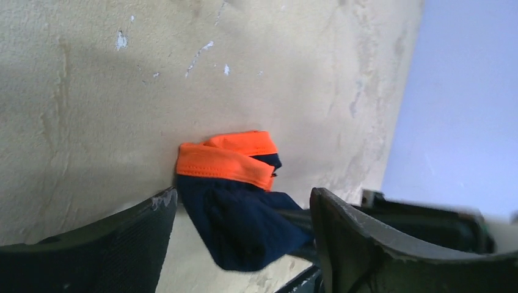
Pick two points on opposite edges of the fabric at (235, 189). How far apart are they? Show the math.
Actual size ≈ 8.8 cm
Edges: (213, 137), (267, 265)
Size in the image = sqrt((267 - 213)^2 + (265 - 137)^2) = 139 px
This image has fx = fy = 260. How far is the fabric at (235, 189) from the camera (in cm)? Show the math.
Depth = focal length * actual size / size in the image = 260 * 8.8 / 139 = 16.5 cm
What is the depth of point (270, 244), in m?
0.15
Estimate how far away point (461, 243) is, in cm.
13.5
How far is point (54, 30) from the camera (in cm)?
10.4
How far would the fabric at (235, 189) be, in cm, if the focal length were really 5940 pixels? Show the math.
Depth = focal length * actual size / size in the image = 5940 * 8.8 / 139 = 376.1 cm
